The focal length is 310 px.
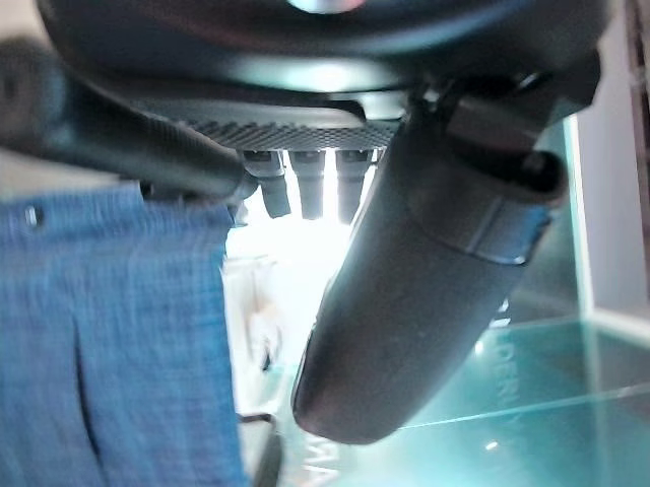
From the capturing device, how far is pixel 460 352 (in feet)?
0.224

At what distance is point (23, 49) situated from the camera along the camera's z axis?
7.7cm

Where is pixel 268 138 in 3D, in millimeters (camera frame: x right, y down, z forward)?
(-18, -30, 80)

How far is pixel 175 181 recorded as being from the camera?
5.76 inches

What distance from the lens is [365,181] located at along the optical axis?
12.8cm

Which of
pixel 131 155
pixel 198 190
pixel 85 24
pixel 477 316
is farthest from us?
pixel 198 190

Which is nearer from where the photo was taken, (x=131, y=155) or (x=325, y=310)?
(x=325, y=310)

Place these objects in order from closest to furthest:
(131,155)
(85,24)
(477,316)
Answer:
(85,24), (477,316), (131,155)

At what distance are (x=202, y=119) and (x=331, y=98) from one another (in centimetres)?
2.6

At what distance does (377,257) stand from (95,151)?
0.098 m

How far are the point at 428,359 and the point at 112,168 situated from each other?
0.123 m

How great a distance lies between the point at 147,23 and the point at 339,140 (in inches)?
1.95

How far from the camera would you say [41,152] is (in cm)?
8.7

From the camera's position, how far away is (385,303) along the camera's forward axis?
6.3 centimetres

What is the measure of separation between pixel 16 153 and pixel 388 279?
0.366 ft

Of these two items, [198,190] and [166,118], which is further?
[198,190]

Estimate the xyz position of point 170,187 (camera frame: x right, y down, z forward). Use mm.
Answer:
(-84, -34, 153)

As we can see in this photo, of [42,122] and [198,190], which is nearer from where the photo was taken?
[42,122]

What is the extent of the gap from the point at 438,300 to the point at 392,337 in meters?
0.013

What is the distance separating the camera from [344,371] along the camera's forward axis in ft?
0.241

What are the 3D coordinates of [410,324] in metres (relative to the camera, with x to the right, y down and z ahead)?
(0.015, 0.014, 0.064)

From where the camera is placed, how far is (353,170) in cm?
12.2

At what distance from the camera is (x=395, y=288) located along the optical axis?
61mm
